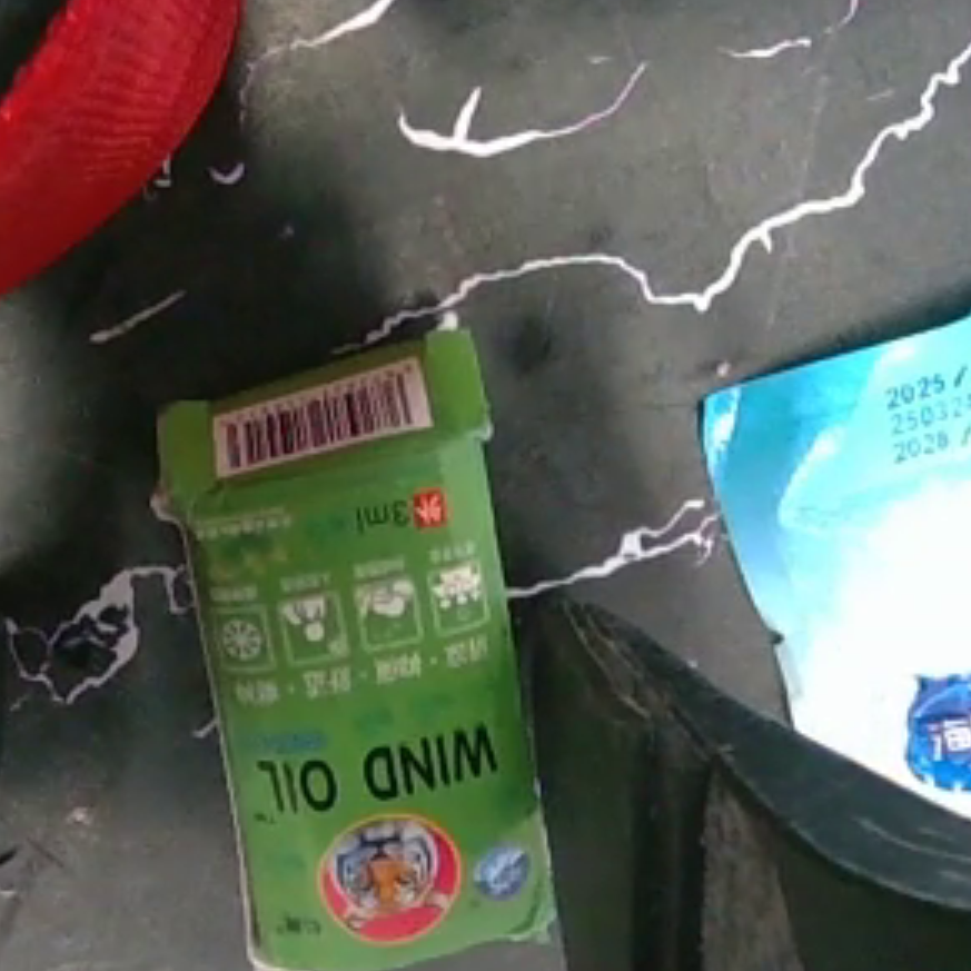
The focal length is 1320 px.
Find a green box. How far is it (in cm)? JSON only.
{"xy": [328, 488], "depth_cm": 13.5}
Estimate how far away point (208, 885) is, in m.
0.162
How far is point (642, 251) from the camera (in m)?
0.148
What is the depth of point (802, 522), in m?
0.153
